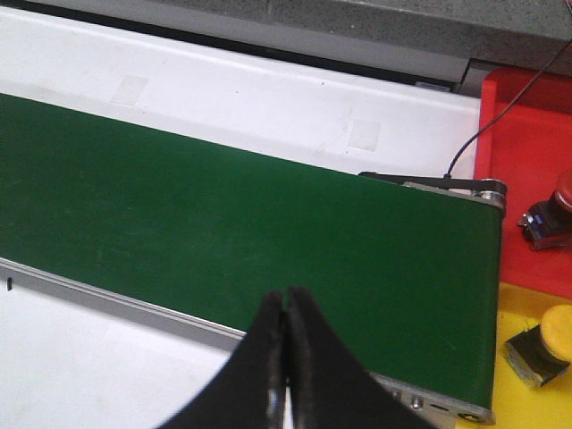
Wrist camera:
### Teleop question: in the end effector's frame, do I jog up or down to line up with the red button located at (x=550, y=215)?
Down

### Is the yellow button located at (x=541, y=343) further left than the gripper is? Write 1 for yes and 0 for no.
0

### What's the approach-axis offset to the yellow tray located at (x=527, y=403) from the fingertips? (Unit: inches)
6.1in

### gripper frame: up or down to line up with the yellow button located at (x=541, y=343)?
Down

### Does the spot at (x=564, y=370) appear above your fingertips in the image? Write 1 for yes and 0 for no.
0

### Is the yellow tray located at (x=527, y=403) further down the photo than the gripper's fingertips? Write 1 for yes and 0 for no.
1

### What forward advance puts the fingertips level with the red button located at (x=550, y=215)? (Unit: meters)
0.236m

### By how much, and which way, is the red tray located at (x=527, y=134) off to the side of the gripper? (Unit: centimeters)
Right: 25.3cm

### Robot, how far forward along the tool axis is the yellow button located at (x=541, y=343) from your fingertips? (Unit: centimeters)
14.5cm

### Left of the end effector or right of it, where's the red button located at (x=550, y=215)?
Right

